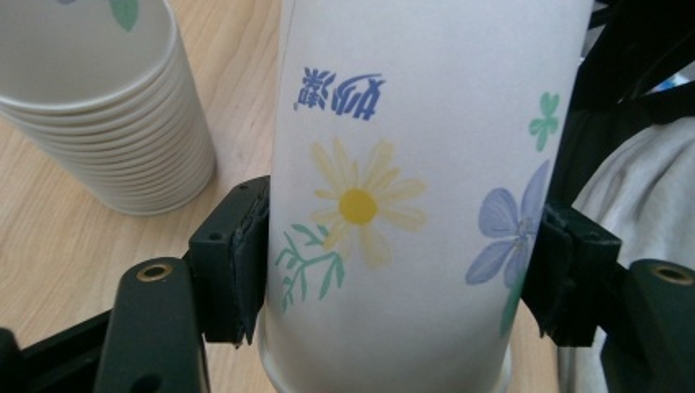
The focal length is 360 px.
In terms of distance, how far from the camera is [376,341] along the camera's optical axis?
66 millimetres

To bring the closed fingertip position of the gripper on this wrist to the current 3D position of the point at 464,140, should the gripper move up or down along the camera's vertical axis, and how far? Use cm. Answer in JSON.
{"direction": "up", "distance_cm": 1.6}

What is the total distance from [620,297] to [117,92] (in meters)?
0.153

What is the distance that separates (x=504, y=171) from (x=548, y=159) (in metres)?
0.011

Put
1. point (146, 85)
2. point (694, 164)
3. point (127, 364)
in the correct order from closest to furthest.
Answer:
point (127, 364) < point (146, 85) < point (694, 164)

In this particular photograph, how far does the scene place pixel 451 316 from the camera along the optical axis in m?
0.063

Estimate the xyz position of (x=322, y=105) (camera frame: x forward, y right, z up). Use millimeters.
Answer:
(60, -4, 15)

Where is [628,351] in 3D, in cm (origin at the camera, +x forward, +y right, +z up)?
(6.3, 5.0, -2.8)

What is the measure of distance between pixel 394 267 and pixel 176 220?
17.7cm

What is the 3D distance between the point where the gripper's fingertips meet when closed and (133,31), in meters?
0.101

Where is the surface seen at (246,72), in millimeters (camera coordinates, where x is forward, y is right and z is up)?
(254, -72, 89)

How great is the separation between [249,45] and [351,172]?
244 millimetres

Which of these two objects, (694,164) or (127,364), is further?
(694,164)

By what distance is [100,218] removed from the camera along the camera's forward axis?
0.643ft

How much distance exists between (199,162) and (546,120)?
17.6cm

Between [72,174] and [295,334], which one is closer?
[295,334]

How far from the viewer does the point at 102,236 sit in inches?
7.56

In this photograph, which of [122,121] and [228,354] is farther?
[228,354]

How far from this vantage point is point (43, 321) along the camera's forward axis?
17.1 cm

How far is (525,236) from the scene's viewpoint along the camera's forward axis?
0.215ft

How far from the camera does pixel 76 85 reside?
0.374 ft

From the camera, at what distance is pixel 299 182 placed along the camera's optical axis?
0.216 feet

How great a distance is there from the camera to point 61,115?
0.121 metres

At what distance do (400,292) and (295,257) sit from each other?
2.2cm

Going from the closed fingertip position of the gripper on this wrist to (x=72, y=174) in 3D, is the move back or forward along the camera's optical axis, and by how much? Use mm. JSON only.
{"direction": "forward", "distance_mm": 51}

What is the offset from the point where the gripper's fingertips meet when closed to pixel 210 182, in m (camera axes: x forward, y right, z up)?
(0.102, -0.093, 0.016)

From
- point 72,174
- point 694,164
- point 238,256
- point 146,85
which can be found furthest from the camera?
point 694,164
